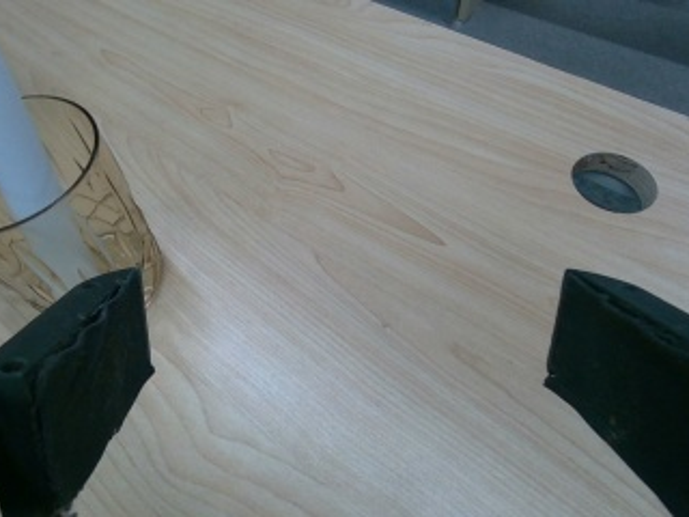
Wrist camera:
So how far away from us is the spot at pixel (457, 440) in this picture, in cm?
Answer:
About 22.3cm
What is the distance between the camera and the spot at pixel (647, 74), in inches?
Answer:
About 50.6in
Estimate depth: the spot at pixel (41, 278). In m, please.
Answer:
About 0.190m
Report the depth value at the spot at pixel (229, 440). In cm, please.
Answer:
About 22.0cm
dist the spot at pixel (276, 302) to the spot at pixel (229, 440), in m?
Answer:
About 0.076m
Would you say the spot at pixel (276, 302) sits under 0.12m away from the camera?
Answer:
No
